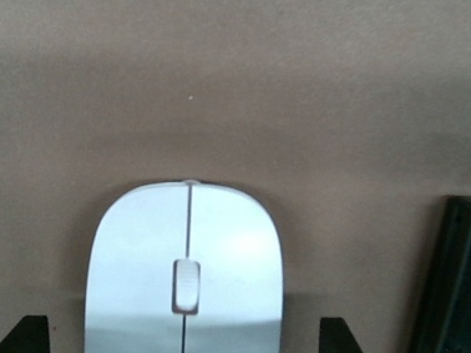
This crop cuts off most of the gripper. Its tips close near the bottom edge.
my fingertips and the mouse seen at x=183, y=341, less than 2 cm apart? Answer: No
